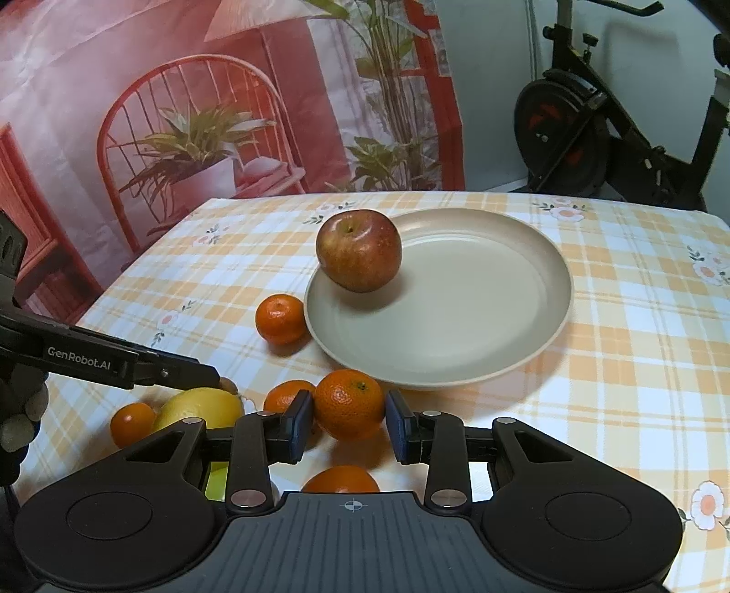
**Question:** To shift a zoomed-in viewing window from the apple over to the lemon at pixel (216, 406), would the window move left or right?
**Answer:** left

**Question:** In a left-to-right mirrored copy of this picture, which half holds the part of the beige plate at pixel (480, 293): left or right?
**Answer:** left

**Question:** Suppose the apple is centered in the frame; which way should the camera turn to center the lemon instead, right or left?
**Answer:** left

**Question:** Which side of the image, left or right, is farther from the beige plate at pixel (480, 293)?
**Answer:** left

